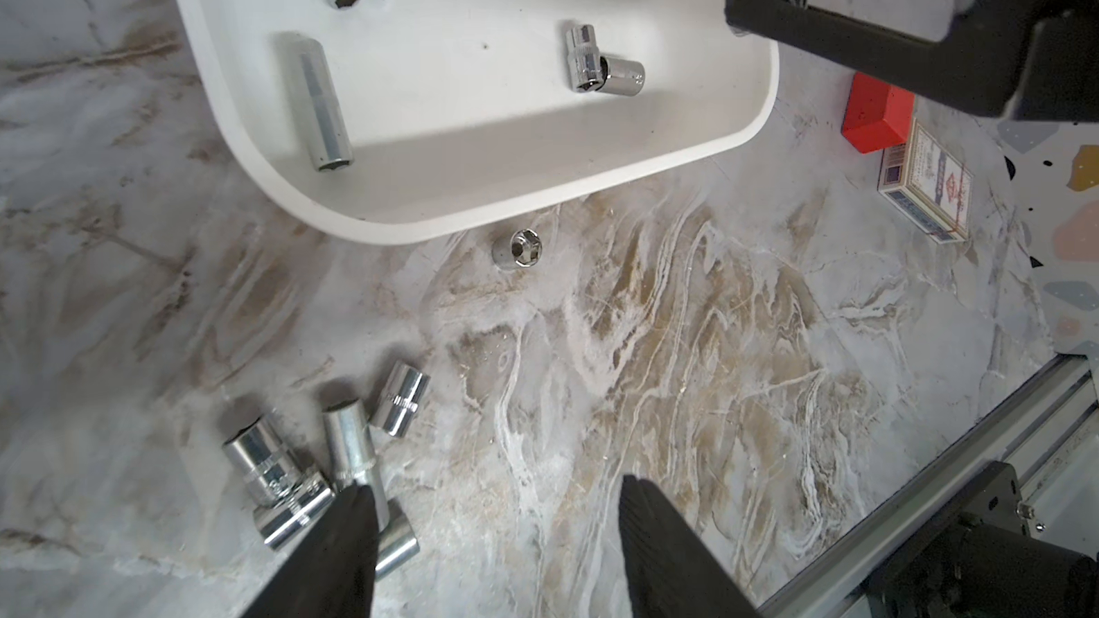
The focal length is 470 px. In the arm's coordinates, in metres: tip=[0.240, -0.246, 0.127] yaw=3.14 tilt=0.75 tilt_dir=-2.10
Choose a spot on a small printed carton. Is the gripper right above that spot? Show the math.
Small printed carton: pixel (926, 195)
Spot straight below the gripper: (395, 417)
Error right in the image ≈ 0.391 m
Error up in the image ≈ 0.121 m
Image right, in the arm's axes = (cos(yaw), sin(yaw)) = (cos(3.14), sin(3.14)) = (-1.000, 0.002)
Image up, in the arm's axes = (-sin(yaw), cos(yaw)) = (-0.002, -1.000)
Move = error right × image right + error up × image up = 0.391 × (-1.000, 0.002) + 0.121 × (-0.002, -1.000) = (-0.391, -0.120) m
Target = tip + move = (0.240, -0.246) + (-0.391, -0.120) = (-0.151, -0.366) m
Distance to move = √((-0.391)² + (-0.120)²) = 0.409 m
Lined up (within 0.02 m)? 0.409 ≥ 0.02, so no
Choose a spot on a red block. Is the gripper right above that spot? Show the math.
Red block: pixel (874, 118)
Spot straight below the gripper: (395, 417)
Error right in the image ≈ 0.330 m
Error up in the image ≈ 0.166 m
Image right, in the arm's axes = (cos(yaw), sin(yaw)) = (cos(3.14), sin(3.14)) = (-1.000, 0.002)
Image up, in the arm's axes = (-sin(yaw), cos(yaw)) = (-0.002, -1.000)
Move = error right × image right + error up × image up = 0.330 × (-1.000, 0.002) + 0.166 × (-0.002, -1.000) = (-0.330, -0.165) m
Target = tip + move = (0.240, -0.246) + (-0.330, -0.165) = (-0.090, -0.411) m
Distance to move = √((-0.330)² + (-0.165)²) = 0.369 m
Lined up (within 0.02 m)? 0.369 ≥ 0.02, so no
